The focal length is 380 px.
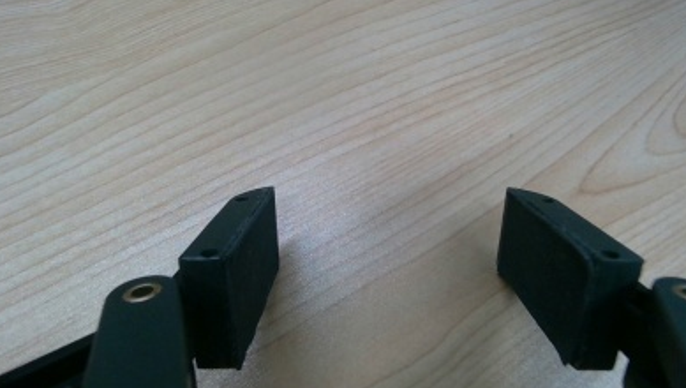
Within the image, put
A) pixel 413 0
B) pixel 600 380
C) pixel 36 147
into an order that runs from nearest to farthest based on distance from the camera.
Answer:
pixel 600 380
pixel 36 147
pixel 413 0

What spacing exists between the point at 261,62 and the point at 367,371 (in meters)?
0.127

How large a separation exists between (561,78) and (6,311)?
0.216 m

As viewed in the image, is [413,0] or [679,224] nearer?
[679,224]

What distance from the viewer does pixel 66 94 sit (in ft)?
0.507

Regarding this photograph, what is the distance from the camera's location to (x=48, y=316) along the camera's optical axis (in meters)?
0.115

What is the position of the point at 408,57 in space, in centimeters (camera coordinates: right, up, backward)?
(2.9, 6.0, -16.7)

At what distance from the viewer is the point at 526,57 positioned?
0.545 feet

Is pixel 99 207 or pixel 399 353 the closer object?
pixel 399 353

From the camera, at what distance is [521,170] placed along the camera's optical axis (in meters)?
0.139

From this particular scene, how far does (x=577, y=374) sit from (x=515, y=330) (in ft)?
0.060

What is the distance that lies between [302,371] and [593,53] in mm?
177

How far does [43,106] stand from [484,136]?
0.565 ft

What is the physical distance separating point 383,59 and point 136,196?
0.367 feet

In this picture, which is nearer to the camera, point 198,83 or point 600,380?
point 600,380

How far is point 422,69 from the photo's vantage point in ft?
0.535

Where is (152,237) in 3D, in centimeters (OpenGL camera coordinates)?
(-6.3, -1.4, -12.7)

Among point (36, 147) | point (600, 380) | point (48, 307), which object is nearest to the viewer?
point (600, 380)

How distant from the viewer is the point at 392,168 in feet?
0.459

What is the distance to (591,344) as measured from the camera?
0.228ft

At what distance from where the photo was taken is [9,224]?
0.129 metres

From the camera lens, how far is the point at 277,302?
117 mm

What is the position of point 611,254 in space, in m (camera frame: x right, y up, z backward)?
(0.048, -0.011, -0.067)
